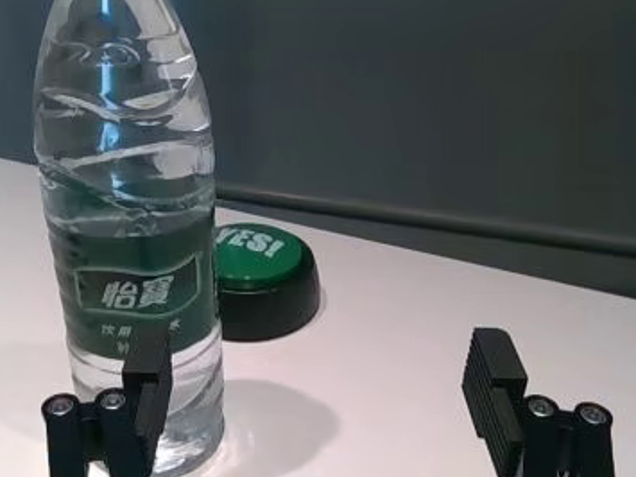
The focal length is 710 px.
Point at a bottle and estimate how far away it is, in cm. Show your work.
Pixel: (122, 142)
Endpoints: (41, 184), (212, 176)
Apparent size = sqrt((212 - 41)^2 + (184 - 176)^2) = 171 px
Real size: about 5.7 cm
Distance = focal length * real size / apparent size = 710 * 5.7 / 171 = 23.7 cm
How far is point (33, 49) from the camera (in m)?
0.76
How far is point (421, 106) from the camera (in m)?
0.94
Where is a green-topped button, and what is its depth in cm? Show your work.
Pixel: (266, 269)
Endpoints: (263, 225), (272, 336)
Apparent size = sqrt((272 - 263)^2 + (336 - 225)^2) = 111 px
Real size: about 6.6 cm
Distance = focal length * real size / apparent size = 710 * 6.6 / 111 = 42.2 cm
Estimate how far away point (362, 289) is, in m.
0.44
